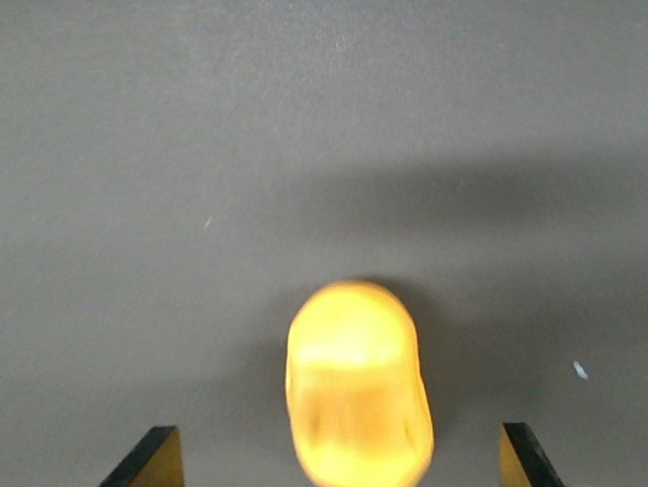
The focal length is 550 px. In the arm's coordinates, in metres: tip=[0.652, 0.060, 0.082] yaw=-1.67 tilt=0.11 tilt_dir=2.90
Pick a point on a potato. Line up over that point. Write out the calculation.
Potato: at (358, 392)
Spot straight below the gripper: (351, 396)
Gap right in the picture ≈ 0.003 m
Gap up in the picture ≈ 0.001 m
Picture right, in the arm's axes = (cos(yaw), sin(yaw)) = (cos(-1.67), sin(-1.67)) = (-0.099, -0.995)
Picture up, in the arm's axes = (-sin(yaw), cos(yaw)) = (0.995, -0.099)
Move = gap right * picture right + gap up * picture up = 0.003 * (-0.099, -0.995) + 0.001 * (0.995, -0.099) = (0.001, -0.003) m
Target = tip + move = (0.652, 0.060) + (0.001, -0.003) = (0.653, 0.057) m
Length of the move = sqrt(0.001^2 + (-0.003)^2) = 0.003 m
Lined up before moving (within 0.02 m)? 0.003 < 0.02, so yes
